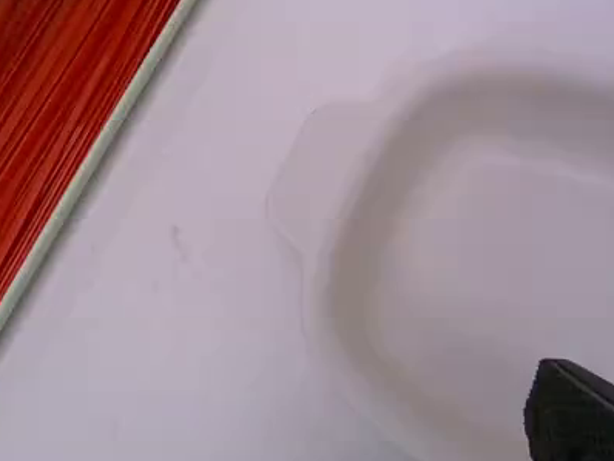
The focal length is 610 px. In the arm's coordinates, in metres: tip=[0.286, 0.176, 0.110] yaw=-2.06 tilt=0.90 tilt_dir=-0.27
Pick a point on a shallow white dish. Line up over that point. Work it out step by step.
Shallow white dish: pixel (494, 216)
Going straight down, the gripper lands at: (349, 426)
Offset right in the picture ≈ 0.063 m
Offset up in the picture ≈ 0.074 m
Picture right, in the arm's axes = (cos(yaw), sin(yaw)) = (cos(-2.06), sin(-2.06)) = (-0.470, -0.883)
Picture up, in the arm's axes = (-sin(yaw), cos(yaw)) = (0.883, -0.470)
Move = offset right * picture right + offset up * picture up = 0.063 * (-0.470, -0.883) + 0.074 * (0.883, -0.470) = (0.036, -0.090) m
Target = tip + move = (0.286, 0.176) + (0.036, -0.090) = (0.322, 0.086) m
Length of the move = sqrt(0.036^2 + (-0.090)^2) = 0.097 m
Lined up already (within 0.02 m)? 0.097 >= 0.02, so no
